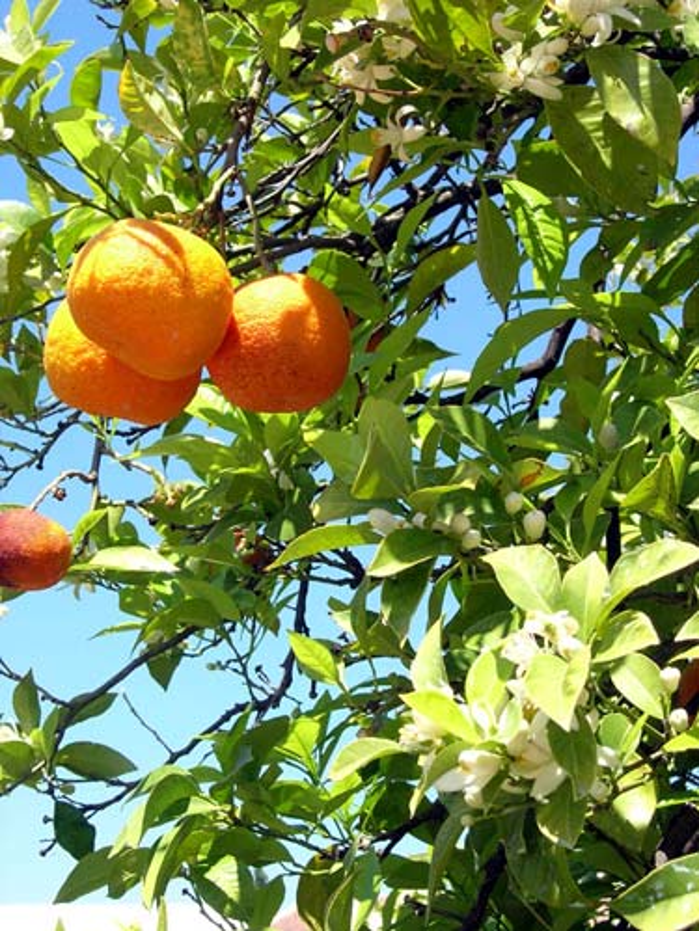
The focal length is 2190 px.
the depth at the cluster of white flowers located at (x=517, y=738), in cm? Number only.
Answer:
94.3
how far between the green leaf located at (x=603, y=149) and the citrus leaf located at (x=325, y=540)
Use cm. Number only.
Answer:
23.6
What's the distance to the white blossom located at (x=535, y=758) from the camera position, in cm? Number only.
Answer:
94.9
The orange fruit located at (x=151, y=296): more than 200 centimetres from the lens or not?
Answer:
Nope
